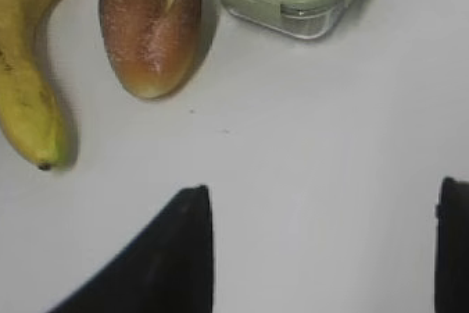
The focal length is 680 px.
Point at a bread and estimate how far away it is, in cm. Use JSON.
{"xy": [149, 4], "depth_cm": 42.2}
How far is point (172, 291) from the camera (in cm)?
9.2
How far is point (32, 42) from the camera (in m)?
0.462
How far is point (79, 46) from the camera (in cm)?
48.2
